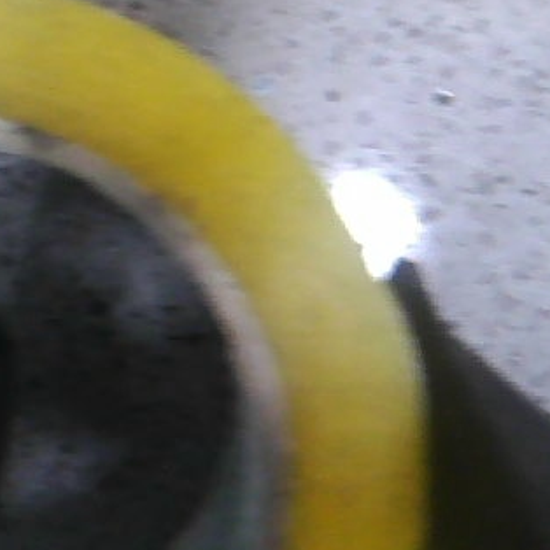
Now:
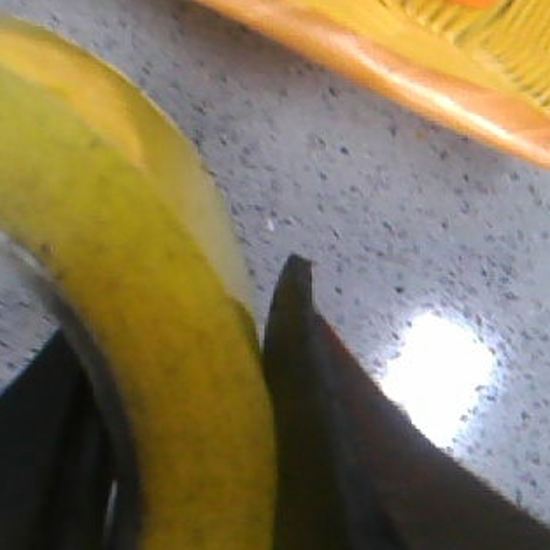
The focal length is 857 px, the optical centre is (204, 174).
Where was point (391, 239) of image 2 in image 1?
[438, 5]
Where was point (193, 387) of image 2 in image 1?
moved
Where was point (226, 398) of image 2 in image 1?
moved
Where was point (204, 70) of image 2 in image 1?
out of view
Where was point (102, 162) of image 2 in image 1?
moved
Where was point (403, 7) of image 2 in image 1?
out of view
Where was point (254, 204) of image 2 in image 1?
out of view
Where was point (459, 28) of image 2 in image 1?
out of view
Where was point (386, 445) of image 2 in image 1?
on the gripper
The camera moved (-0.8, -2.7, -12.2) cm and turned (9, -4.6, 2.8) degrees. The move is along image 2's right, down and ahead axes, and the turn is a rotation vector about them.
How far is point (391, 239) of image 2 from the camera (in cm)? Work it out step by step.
Same point in image 1: (438, 5)
Lens distortion: small
With the camera's turn undone = (438, 5) rotated by (-9, 4.6, -2.8) degrees = (503, 126)
Disparity in y = 126 - 239 = -113 px
Pixels from centre = 126 - 174 = -48 px
Depth = (focal length · move down - pixels from centre · move ahead) / disparity = (857 · (-2.7) - (-48) · (-12.2)) / (-113) = (-2313.9 - 585.6) / (-113) = -2899.5 / (-113) = 25.7 cm
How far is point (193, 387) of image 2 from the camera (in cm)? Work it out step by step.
Same point in image 1: it moved, so can't triangulate
Depth ≈ 9.3 cm
